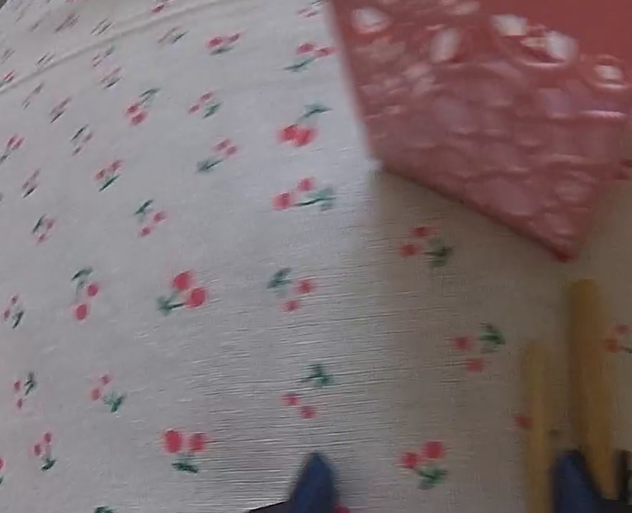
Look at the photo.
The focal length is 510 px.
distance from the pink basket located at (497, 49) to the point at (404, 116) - 4 cm
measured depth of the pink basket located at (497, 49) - 8 cm
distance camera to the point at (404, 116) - 12 cm
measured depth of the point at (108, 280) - 16 cm
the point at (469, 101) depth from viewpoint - 10 cm
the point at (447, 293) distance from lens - 13 cm
